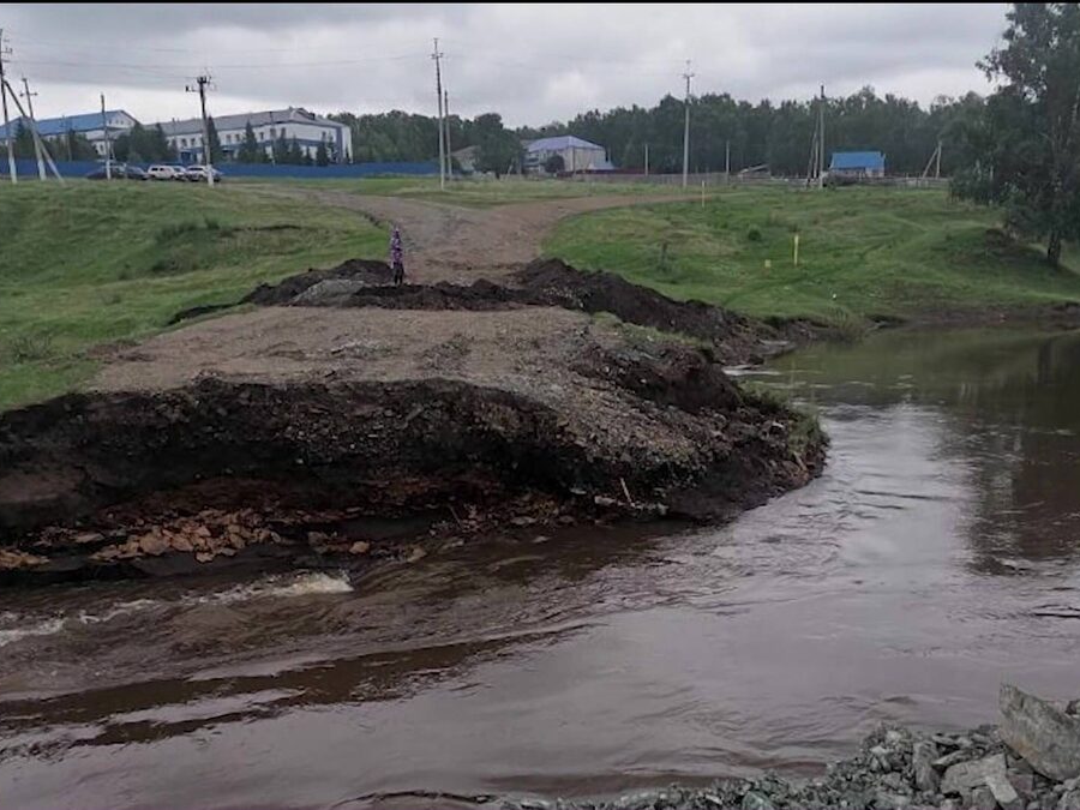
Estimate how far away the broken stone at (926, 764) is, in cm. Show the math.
Edge pixels: (922, 741), (927, 792)
True span ≈ 38.4 cm
Apparent span = √((927 − 922)² + (792 − 741)²) = 51 px
Focal length ≈ 1050 px
Depth = focal length × true span / apparent span = 1050 × 38.4 / 51 = 790.6 cm
